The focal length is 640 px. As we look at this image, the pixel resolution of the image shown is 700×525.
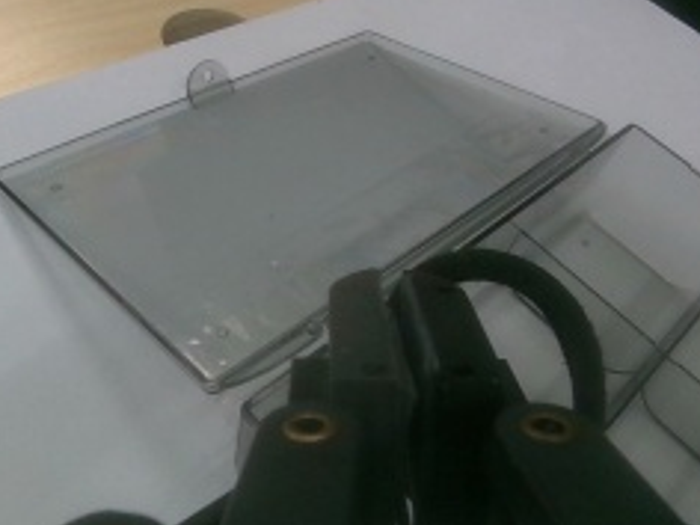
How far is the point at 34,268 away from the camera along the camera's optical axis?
0.191m

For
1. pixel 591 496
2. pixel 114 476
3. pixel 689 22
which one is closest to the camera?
pixel 591 496

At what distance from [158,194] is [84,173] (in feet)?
0.089

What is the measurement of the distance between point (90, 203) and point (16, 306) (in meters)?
0.037

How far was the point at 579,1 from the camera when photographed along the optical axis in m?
0.386

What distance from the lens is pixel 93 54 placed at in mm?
290

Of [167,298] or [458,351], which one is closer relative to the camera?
[458,351]

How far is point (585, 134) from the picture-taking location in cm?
23.2

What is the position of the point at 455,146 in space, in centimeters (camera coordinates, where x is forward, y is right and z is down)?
(22.9, 3.7, -4.1)

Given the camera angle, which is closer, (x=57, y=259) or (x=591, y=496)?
(x=591, y=496)

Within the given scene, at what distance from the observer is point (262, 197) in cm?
20.3

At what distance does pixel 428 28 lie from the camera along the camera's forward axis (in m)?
0.329

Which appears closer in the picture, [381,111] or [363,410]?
[363,410]

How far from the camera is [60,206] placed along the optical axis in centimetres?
19.1

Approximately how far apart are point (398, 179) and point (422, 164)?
13mm

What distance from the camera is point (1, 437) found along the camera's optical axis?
16.0 centimetres

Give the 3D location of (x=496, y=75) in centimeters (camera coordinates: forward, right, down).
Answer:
(31.8, 7.1, -9.1)

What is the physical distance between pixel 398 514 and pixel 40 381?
0.129 metres

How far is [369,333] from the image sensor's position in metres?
0.090

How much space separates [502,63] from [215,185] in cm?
18.4

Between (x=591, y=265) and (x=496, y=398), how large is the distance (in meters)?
0.184

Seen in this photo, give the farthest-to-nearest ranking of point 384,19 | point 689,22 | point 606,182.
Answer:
point 689,22
point 384,19
point 606,182

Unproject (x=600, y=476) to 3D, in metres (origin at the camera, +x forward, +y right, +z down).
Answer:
(0.062, 0.024, 0.021)
